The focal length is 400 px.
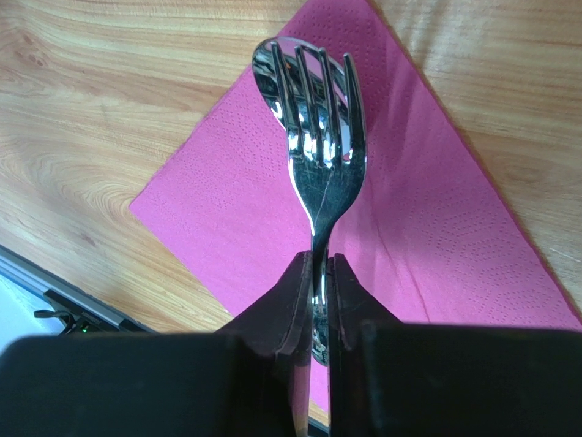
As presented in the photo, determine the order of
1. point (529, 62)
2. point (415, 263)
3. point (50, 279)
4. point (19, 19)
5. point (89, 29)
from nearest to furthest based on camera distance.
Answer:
point (529, 62) → point (415, 263) → point (89, 29) → point (19, 19) → point (50, 279)

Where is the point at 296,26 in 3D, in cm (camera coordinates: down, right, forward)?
(-5.7, 0.2, 11.7)

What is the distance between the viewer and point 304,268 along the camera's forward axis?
0.410ft

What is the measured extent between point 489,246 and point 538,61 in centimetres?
6.0

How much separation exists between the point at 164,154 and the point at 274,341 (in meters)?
0.151

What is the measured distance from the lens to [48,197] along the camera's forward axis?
1.077 feet

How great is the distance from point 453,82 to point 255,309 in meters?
0.078

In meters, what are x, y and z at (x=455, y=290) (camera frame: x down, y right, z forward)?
(0.027, 0.063, 0.146)

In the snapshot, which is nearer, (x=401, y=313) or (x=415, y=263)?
(x=415, y=263)

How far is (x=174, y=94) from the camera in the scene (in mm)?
167

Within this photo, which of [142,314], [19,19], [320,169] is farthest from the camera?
[142,314]

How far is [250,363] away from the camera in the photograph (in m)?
0.043

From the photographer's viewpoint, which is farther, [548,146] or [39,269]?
[39,269]

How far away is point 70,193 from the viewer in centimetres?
29.9

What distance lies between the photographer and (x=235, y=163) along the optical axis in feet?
0.558

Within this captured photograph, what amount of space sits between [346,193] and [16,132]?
10.43 inches

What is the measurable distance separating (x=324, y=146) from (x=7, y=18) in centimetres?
18.7

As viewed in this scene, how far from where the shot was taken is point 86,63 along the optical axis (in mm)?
188

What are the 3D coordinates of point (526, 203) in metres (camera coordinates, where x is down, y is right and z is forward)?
(-0.004, 0.069, 0.111)

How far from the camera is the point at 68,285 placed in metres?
0.485

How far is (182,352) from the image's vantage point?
0.110 feet

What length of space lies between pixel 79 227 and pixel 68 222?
1.2cm

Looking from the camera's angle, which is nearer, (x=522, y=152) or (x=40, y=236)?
(x=522, y=152)
